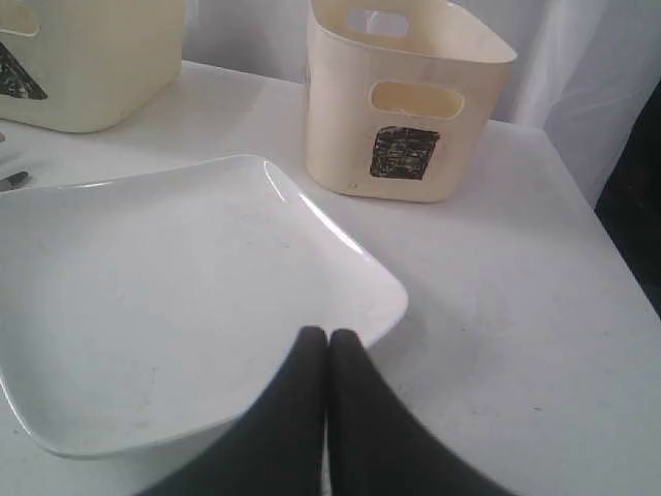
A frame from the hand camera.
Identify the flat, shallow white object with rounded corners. It is a white tray.
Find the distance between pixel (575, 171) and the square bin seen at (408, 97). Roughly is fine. 47 centimetres
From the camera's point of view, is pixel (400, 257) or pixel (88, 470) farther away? pixel (400, 257)
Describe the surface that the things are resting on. They are resting on a plain white tabletop.
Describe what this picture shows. A dark gripper reaches toward an empty white tray, with two cream-coloured bins with handle holes and dark patches standing behind it.
